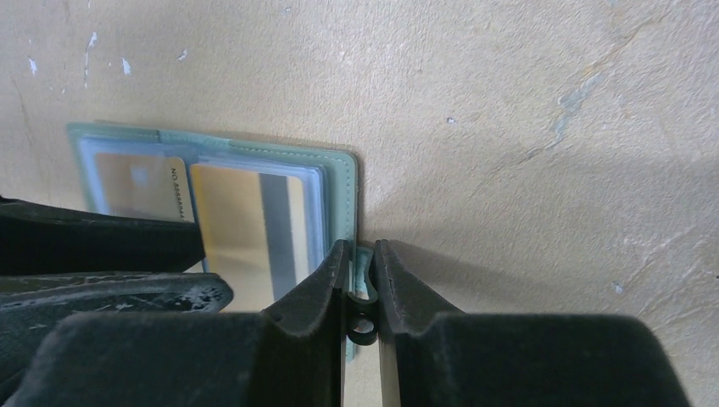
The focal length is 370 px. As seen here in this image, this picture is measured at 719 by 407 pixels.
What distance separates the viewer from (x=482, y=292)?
142 mm

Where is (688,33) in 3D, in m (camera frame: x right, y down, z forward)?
(0.083, -0.045, 0.094)

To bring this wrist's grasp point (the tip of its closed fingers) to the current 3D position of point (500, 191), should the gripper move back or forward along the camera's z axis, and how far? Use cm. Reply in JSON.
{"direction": "back", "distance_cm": 2.4}

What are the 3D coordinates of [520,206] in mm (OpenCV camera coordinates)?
(52, -1, 125)

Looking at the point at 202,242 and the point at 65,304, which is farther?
the point at 202,242

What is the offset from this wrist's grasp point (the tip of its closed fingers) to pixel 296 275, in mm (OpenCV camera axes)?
(-29, 14, 13)

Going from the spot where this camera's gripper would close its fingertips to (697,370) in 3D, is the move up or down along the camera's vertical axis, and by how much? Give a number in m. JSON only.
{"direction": "down", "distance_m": 0.039}

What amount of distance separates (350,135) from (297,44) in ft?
0.12

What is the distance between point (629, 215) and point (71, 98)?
25.7 centimetres

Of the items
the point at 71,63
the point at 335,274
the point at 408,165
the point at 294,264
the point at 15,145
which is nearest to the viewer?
the point at 335,274

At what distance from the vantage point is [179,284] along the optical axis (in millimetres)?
124

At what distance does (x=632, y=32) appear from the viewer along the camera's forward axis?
0.320 feet

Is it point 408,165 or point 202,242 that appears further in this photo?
point 202,242

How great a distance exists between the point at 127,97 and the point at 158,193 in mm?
49

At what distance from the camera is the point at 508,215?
12.8 centimetres

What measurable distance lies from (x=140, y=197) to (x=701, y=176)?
236mm

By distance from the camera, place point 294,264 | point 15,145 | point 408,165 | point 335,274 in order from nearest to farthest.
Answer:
point 335,274 → point 408,165 → point 294,264 → point 15,145

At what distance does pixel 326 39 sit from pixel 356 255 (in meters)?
0.08

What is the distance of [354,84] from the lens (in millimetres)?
132

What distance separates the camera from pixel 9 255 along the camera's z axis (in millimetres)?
137

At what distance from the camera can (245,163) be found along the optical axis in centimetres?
15.7

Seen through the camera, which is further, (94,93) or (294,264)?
(94,93)

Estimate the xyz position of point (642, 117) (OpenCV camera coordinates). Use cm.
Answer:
(7.8, -2.6, 10.3)

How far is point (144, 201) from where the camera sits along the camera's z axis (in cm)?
19.6

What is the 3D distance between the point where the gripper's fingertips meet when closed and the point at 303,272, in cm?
3.1

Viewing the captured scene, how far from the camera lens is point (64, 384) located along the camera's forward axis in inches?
1.21
